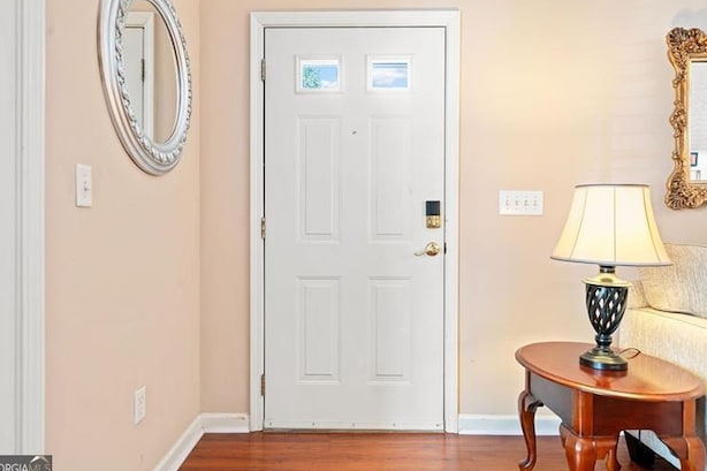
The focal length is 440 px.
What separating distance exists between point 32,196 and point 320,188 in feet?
4.21

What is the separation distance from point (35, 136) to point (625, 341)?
223 centimetres

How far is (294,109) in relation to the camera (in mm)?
2145

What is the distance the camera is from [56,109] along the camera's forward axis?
113 centimetres

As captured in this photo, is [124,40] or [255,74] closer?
[124,40]

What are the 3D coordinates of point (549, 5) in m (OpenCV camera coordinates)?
(0.96, -1.12, 2.13)

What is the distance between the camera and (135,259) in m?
1.53

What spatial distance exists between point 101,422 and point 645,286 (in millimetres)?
2106

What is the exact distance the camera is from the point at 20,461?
105 cm

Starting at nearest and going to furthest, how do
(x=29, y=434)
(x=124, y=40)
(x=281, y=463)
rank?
(x=29, y=434) < (x=124, y=40) < (x=281, y=463)

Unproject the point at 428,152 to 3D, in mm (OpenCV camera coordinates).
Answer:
(369, -407, 2137)

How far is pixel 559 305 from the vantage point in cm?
216

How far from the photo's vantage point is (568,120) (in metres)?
2.14

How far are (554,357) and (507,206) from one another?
31.5 inches

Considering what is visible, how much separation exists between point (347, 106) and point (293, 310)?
1.04m

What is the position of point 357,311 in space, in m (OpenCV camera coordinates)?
(0.02, 0.38, 2.16)

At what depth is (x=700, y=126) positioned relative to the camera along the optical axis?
2100 mm

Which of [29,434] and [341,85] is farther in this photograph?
[341,85]

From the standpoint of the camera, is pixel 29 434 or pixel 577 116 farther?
pixel 577 116

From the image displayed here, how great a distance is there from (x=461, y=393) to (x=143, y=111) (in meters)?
1.88

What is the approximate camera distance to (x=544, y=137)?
214cm

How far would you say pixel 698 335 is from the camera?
1.51 meters

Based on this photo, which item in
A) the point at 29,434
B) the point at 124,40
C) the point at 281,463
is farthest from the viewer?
the point at 281,463
